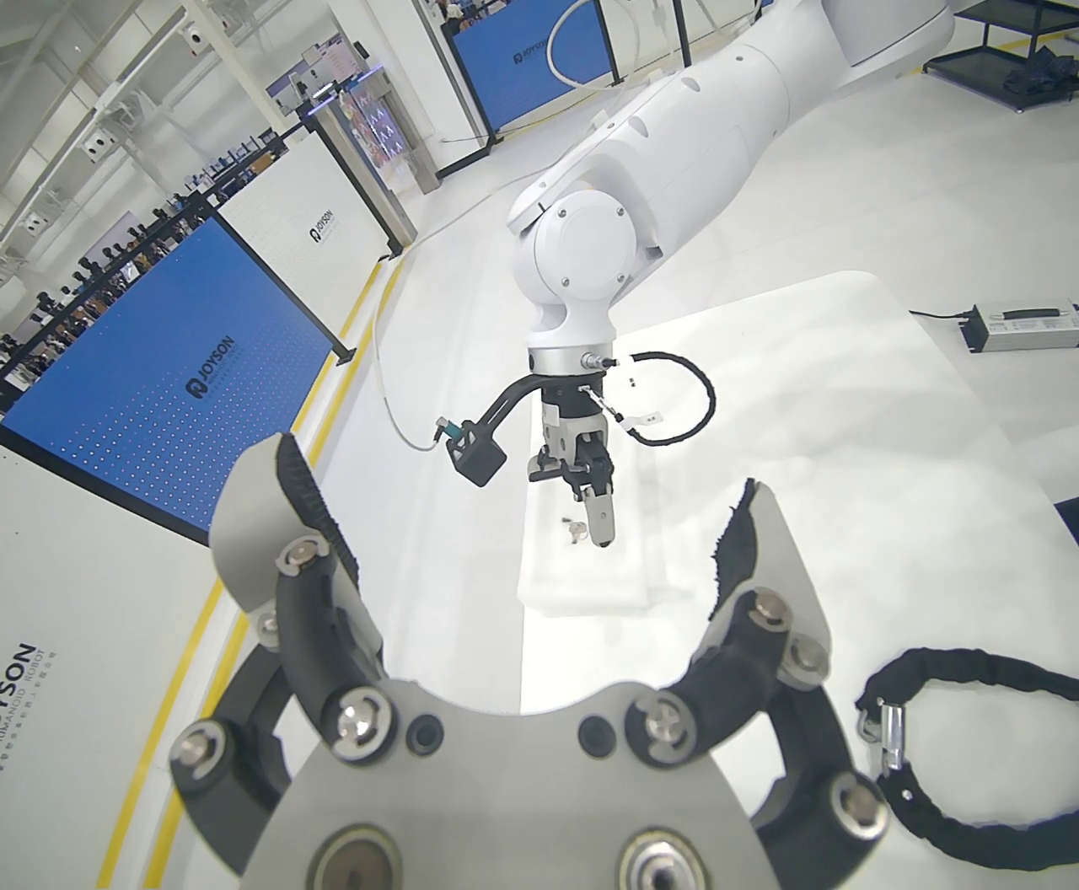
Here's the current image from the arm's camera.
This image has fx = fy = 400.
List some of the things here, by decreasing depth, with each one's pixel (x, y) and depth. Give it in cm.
1. blue partition panel: [502, 54], 389.3 cm
2. white partition panel: [303, 215], 267.7 cm
3. blue partition panel: [206, 357], 190.0 cm
4. small metal part: [870, 731], 32.9 cm
5. small metal part: [892, 726], 31.0 cm

